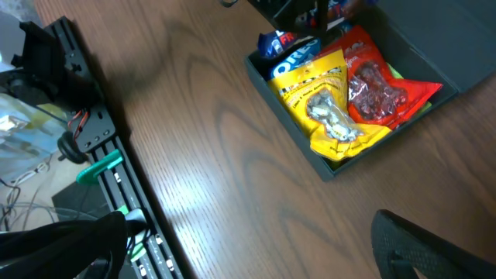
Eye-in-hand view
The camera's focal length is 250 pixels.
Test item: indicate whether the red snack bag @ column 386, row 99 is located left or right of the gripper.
right
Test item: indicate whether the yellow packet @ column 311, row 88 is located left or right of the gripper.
right
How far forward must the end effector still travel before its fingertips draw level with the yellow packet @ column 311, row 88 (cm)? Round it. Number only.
24
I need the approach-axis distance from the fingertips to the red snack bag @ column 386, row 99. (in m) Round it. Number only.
0.24
